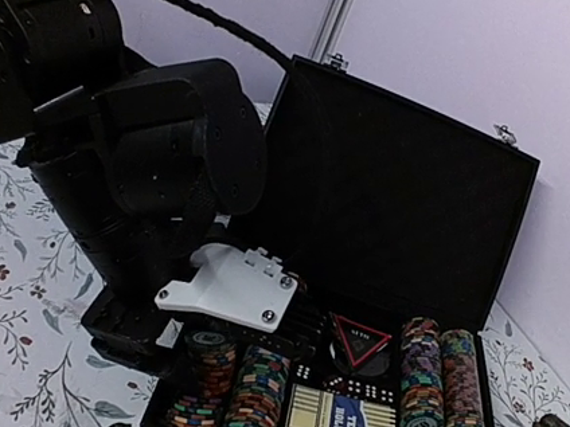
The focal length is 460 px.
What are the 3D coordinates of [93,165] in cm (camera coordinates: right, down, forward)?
(-9.7, -2.4, 21.9)

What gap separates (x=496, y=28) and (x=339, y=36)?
354 millimetres

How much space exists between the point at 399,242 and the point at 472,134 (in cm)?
13.8

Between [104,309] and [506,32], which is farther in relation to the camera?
[506,32]

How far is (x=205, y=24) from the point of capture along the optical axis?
73.9cm

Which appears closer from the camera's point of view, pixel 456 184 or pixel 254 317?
pixel 254 317

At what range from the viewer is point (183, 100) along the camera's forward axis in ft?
0.61

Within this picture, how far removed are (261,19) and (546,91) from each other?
507 mm

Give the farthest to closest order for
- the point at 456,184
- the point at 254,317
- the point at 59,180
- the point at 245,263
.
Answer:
the point at 456,184 → the point at 245,263 → the point at 254,317 → the point at 59,180

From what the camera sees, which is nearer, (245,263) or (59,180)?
(59,180)

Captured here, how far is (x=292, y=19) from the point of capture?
800 millimetres

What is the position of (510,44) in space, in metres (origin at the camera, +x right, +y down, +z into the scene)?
(0.291, -0.223, 0.521)

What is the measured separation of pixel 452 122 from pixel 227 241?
0.941 ft

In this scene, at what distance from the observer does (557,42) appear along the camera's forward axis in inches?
18.18

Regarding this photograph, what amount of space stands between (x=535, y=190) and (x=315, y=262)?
0.29 meters

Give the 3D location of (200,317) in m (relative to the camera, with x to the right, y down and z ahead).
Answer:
(-0.048, 0.058, 0.252)

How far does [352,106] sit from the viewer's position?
0.45 meters

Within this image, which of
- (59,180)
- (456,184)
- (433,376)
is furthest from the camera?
(456,184)

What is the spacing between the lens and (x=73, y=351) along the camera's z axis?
0.35m

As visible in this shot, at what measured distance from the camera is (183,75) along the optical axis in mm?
188

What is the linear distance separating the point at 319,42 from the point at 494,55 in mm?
385

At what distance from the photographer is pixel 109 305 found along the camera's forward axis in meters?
0.27

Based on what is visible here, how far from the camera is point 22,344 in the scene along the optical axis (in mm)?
333
